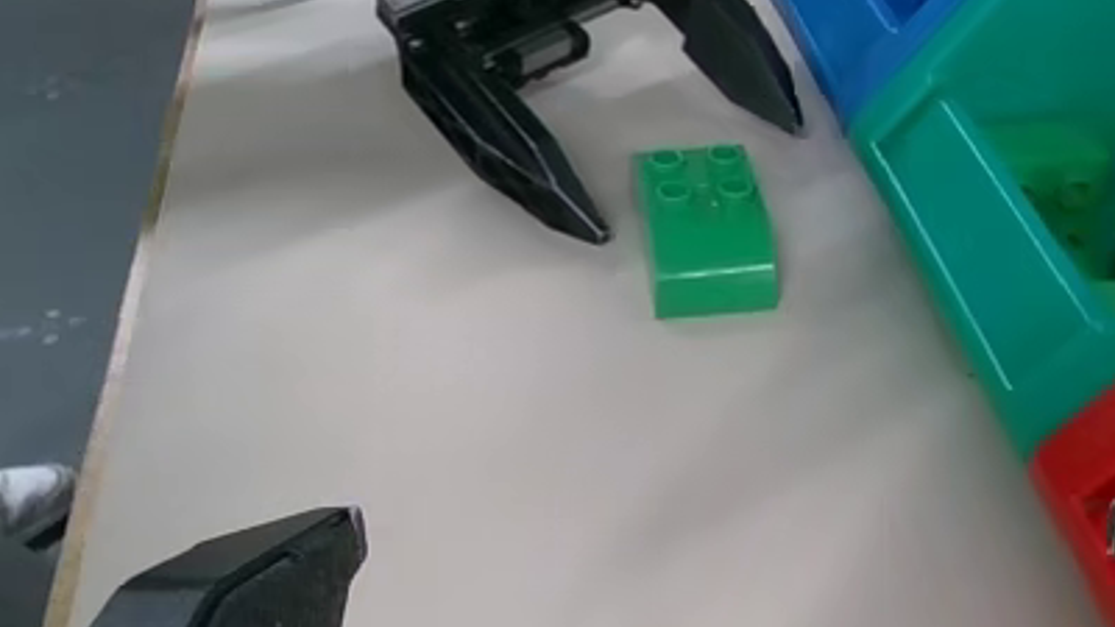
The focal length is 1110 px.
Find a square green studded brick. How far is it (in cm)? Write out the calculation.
Position in the image: (714, 263)
Edge pixels: (650, 239), (769, 221)
Apparent span = √((769 - 650)² + (239 - 221)²) = 120 px
Real span ≈ 3.1 cm
Depth = focal length × real span / apparent span = 1110 × 3.1 / 120 = 28.7 cm
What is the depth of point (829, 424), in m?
0.26
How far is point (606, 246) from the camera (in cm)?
30.1
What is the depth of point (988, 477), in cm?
24.3
